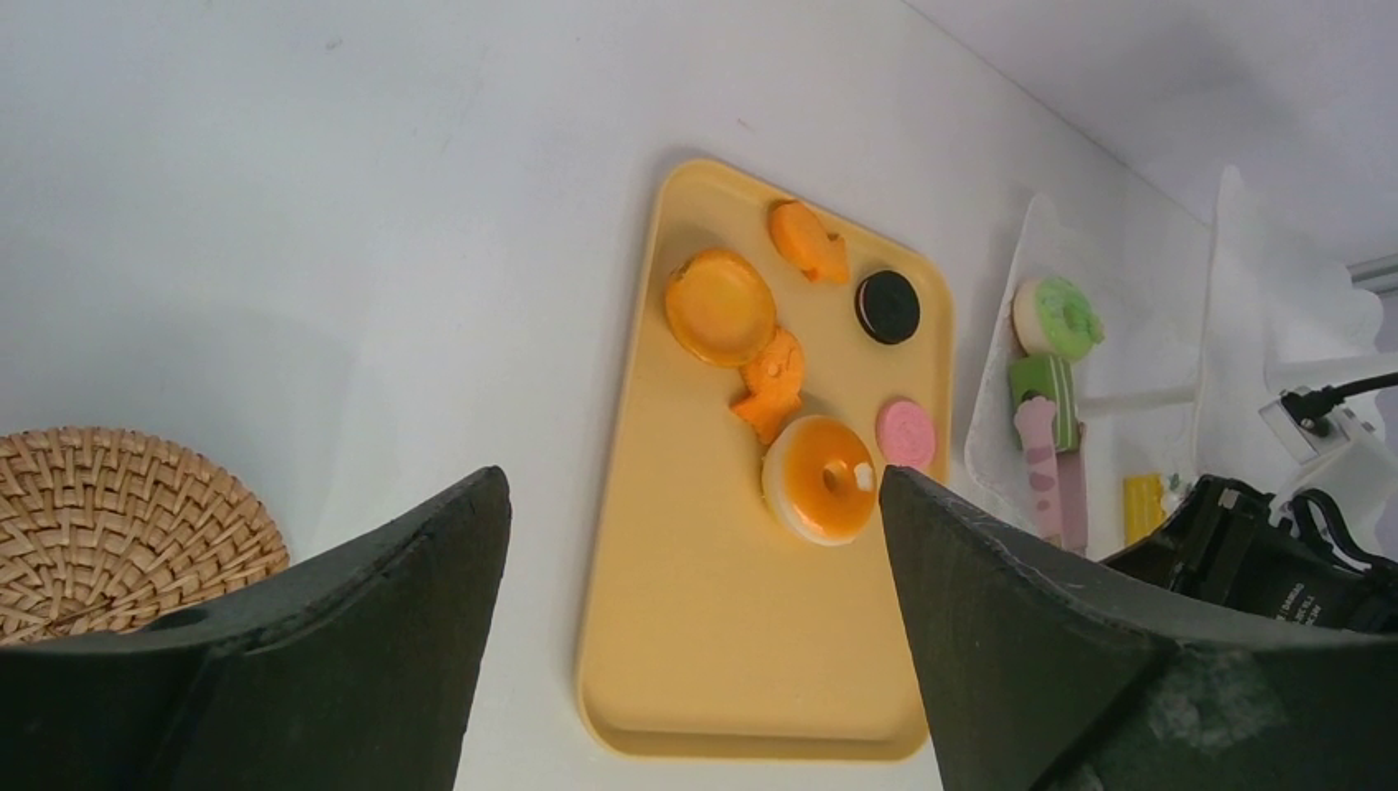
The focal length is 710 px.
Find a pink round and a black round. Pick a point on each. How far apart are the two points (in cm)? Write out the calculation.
Pink round: at (905, 432), depth ≈ 44.1 cm
Black round: at (886, 295), depth ≈ 44.8 cm
Offset across the image ≈ 8.7 cm
Depth offset = 44.8 - 44.1 = 0.7 cm
Straight-line distance = √(offset across the image² + depth offset²) = √(8.7² + 0.7²) = 8.7 cm
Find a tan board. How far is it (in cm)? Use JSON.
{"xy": [744, 663], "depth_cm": 36.0}
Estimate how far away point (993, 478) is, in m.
0.476
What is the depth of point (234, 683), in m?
0.061
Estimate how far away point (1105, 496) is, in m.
0.536
